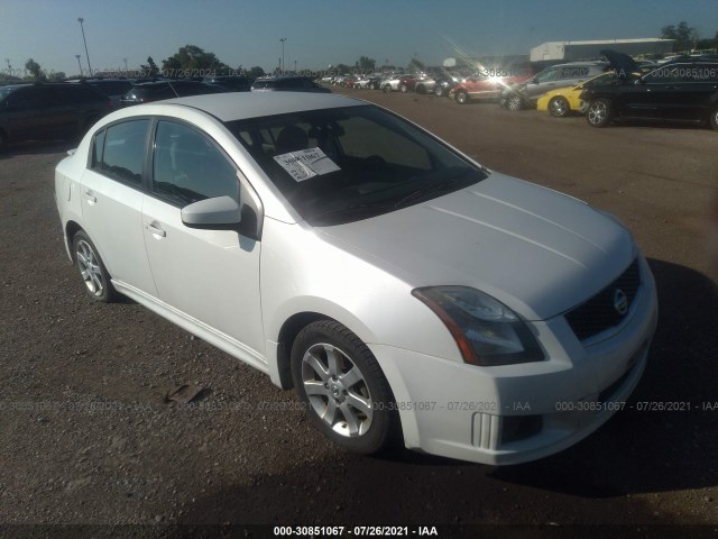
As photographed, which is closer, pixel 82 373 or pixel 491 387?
pixel 491 387

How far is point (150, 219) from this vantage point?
3486mm

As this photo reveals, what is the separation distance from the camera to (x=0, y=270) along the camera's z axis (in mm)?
5684

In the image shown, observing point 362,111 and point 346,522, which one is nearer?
point 346,522

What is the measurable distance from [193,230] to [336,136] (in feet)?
3.72

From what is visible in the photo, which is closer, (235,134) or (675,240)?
(235,134)

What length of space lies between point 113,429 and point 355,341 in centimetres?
160

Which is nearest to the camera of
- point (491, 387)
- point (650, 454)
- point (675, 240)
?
point (491, 387)

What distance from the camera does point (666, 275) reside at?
15.1 ft

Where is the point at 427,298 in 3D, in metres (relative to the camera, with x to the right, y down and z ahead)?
(0.29, 0.12, 2.34)

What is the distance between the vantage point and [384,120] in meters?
4.04

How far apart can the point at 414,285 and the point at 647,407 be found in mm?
1630

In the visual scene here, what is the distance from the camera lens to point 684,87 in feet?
41.1

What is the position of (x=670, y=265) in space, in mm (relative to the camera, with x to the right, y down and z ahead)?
(2654, -33, 4797)

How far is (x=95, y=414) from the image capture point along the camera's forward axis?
10.8 feet

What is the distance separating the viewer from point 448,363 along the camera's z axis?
2.27 metres

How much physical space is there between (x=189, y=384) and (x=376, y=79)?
50.4 m

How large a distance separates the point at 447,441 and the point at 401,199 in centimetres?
137

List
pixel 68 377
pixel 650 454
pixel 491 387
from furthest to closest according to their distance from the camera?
pixel 68 377 > pixel 650 454 > pixel 491 387

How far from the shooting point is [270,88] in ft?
69.8

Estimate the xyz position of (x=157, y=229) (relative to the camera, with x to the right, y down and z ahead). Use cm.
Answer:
(-123, -24, 344)

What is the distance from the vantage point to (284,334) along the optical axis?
2.89m

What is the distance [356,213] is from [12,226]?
20.7 feet
